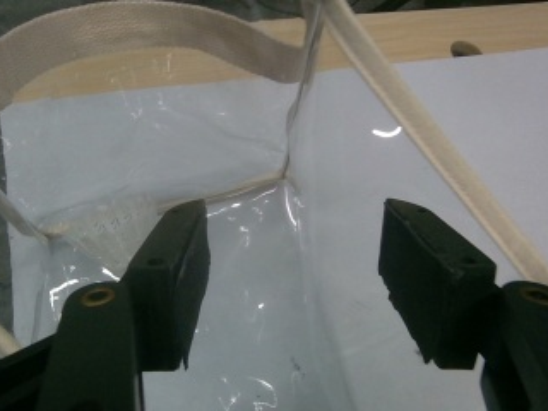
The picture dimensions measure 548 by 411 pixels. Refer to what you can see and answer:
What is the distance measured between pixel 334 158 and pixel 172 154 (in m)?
0.158

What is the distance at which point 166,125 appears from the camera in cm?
34.7

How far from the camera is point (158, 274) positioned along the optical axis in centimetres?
6.9

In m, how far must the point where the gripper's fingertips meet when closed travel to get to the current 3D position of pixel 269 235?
0.213

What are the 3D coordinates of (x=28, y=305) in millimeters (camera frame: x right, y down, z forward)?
(-185, 75, 270)

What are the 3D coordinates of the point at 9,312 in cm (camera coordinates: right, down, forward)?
(-19.8, 8.0, 26.9)

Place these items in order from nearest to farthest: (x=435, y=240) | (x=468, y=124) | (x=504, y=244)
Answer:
(x=435, y=240), (x=504, y=244), (x=468, y=124)

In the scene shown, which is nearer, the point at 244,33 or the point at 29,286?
the point at 244,33

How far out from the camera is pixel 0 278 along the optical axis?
279mm

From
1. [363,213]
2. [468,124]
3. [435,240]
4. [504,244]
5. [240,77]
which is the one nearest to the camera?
[435,240]

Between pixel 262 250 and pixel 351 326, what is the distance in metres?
0.097

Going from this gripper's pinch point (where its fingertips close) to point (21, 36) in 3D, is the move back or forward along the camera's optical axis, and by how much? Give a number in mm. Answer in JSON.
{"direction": "forward", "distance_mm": 43}

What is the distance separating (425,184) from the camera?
385mm

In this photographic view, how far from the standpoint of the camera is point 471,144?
1.377ft

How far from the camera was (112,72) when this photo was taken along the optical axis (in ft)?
1.180

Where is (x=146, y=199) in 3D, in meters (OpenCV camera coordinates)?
(-0.109, -0.005, 0.314)

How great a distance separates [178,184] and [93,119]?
10.3 cm

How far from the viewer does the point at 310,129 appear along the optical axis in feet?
1.247

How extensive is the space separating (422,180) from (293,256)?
0.163 m

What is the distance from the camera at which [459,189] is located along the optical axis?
16.1 centimetres

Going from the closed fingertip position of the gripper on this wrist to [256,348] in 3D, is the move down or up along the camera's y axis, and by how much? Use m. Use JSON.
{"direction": "down", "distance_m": 0.104}

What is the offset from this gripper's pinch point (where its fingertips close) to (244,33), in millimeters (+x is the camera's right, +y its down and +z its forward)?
(-20, -92, 67)

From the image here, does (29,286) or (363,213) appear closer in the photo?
(29,286)

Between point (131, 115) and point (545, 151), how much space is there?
45.9cm

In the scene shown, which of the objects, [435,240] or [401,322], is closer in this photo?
[435,240]

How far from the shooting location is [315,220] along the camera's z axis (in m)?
0.343

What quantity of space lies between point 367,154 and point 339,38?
0.253 m
